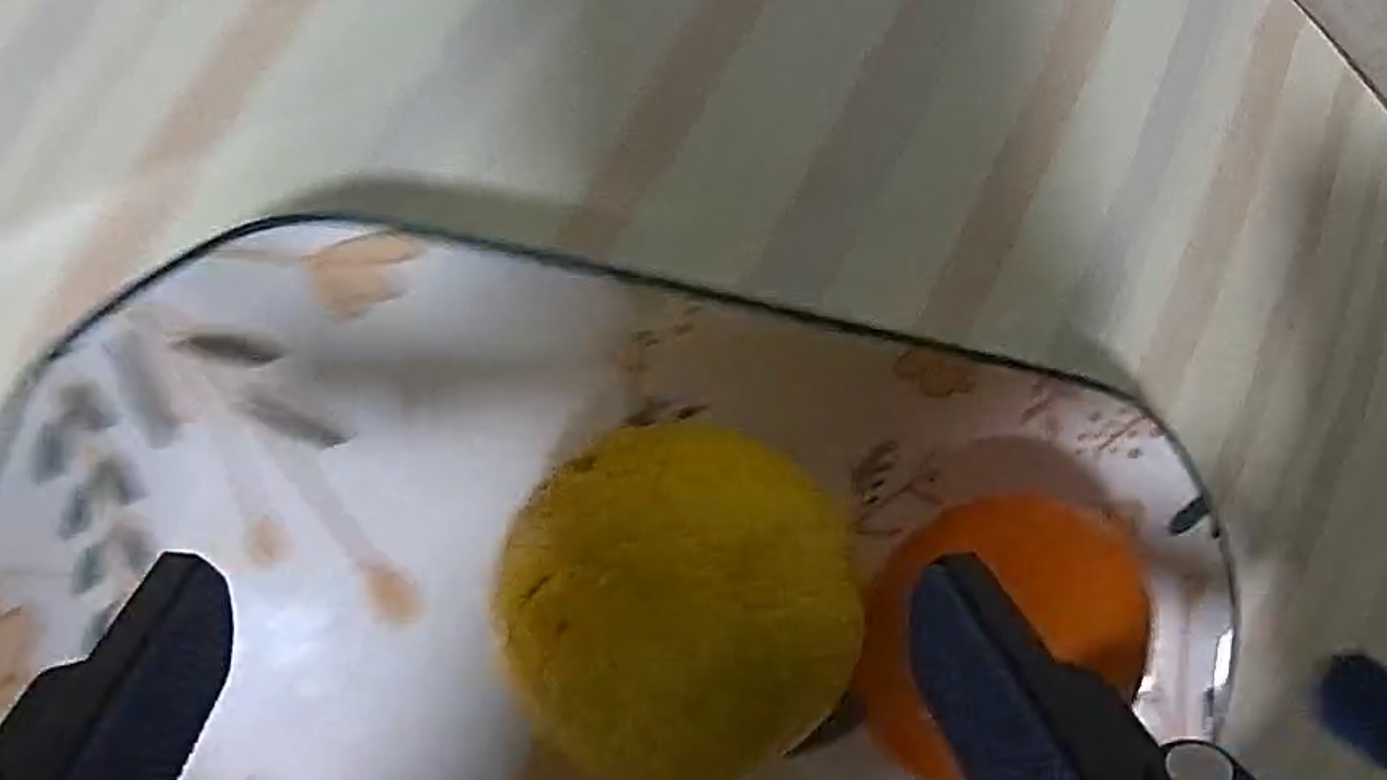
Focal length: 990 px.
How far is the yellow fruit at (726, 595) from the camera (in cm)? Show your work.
Physical size ≈ 5.5 cm
Edge pixels: (500, 638), (852, 572)
Size in pixels = √((852 − 500)² + (638 − 572)²) = 358 px
Depth = focal length × physical size / size in pixels = 990 × 5.5 / 358 = 15.2 cm
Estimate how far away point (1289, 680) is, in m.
0.23
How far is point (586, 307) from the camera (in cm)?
18.2
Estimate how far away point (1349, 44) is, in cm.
23.9
